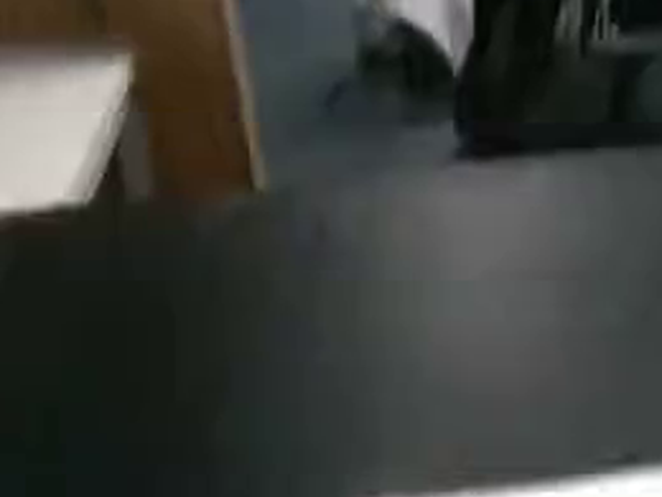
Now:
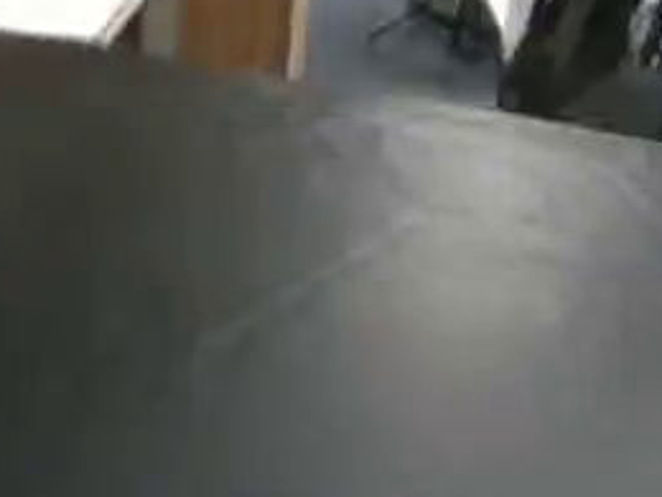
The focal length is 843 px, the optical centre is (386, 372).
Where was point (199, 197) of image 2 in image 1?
[196, 311]
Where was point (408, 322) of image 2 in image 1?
[372, 364]
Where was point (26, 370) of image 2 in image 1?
[102, 473]
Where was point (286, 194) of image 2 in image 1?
[262, 290]
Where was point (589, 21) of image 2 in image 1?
[515, 38]
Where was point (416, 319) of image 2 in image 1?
[378, 360]
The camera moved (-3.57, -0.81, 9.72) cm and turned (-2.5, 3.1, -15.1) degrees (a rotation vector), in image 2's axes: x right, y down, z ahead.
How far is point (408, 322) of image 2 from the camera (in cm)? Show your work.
Match in image 1: (372, 364)
Lens distortion: small
With the camera's turn undone = (372, 364) rotated by (2.5, -3.1, 15.1) degrees = (334, 318)
Shift in x = 334 - 408 = -74 px
Pixels from centre = 334 - 386 = -52 px
Depth = (focal length × move right - pixels from centre × move ahead) / shift = (843 × (-3.57) - (-52) × 9.72) / (-74) = (-3009.51 - (-505.44)) / (-74) = -2504.07 / (-74) = 33.8 cm
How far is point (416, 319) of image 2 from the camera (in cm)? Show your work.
Match in image 1: (378, 360)
Lens distortion: small
With the camera's turn undone = (378, 360) rotated by (2.5, -3.1, 15.1) degrees = (341, 316)
Shift in x = 341 - 416 = -75 px
Pixels from centre = 341 - 386 = -45 px
Depth = (focal length × move right - pixels from centre × move ahead) / shift = (843 × (-3.57) - (-45) × 9.72) / (-75) = (-3009.51 - (-437.4)) / (-75) = -2572.11 / (-75) = 34.3 cm
